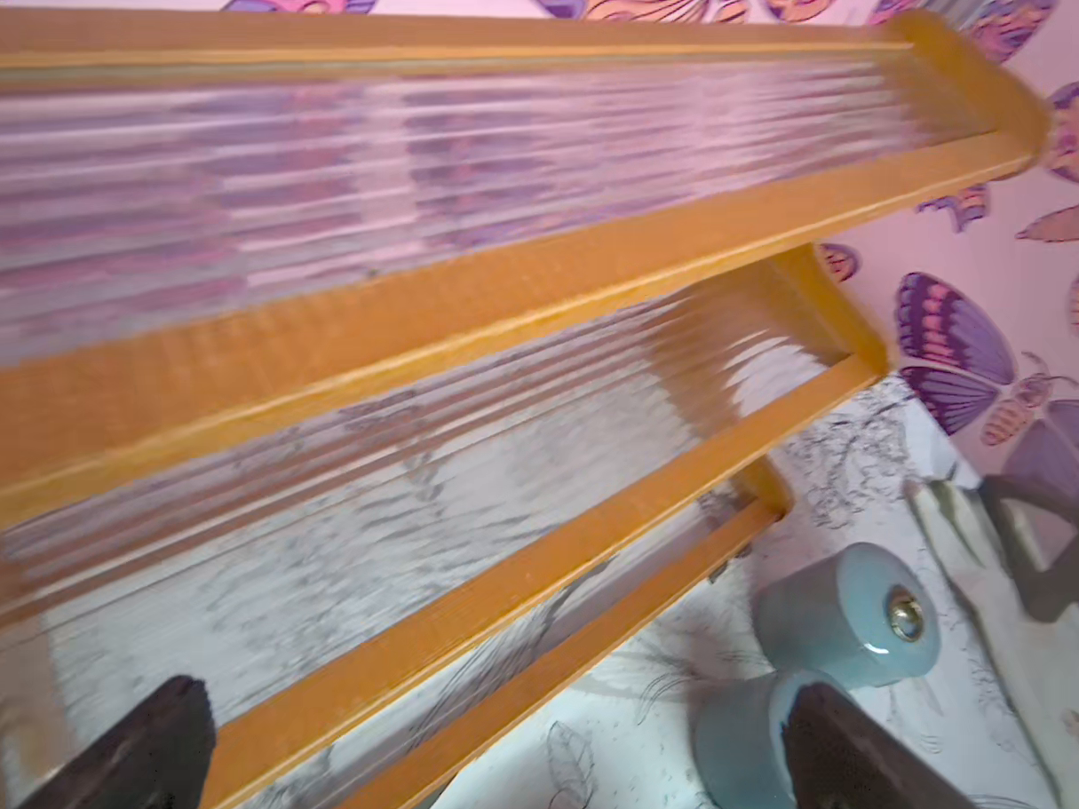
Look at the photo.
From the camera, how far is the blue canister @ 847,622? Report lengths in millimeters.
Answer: 374 mm, roughly.
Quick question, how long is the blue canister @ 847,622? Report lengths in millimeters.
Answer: I'd say 110 mm.
